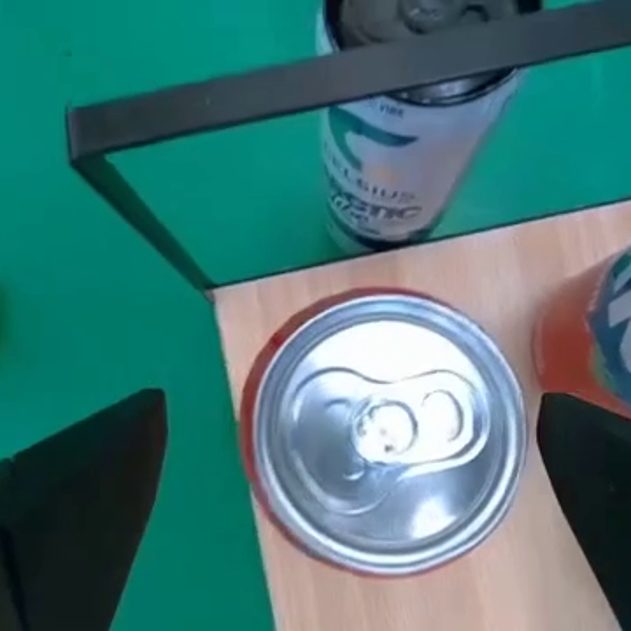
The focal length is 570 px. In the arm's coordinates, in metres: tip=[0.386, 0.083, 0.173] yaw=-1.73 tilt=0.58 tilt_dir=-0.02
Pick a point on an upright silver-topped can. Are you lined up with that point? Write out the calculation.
Upright silver-topped can: at (382, 430)
Where the gripper would land: (359, 415)
Offset right in the image ≈ 0.006 m
Offset up in the image ≈ -0.003 m
Image right, in the arm's axes = (cos(yaw), sin(yaw)) = (cos(-1.73), sin(-1.73)) = (-0.159, -0.987)
Image up, in the arm's axes = (-sin(yaw), cos(yaw)) = (0.987, -0.159)
Move = offset right · image right + offset up · image up = 0.006 · (-0.159, -0.987) + (-0.003) · (0.987, -0.159) = (-0.004, -0.005) m
New position = tip + move = (0.386, 0.083) + (-0.004, -0.005) = (0.382, 0.078) m
Distance to move = √((-0.004)² + (-0.005)²) = 0.006 m
Lined up (within 0.02 m)? 0.006 < 0.02, so yes
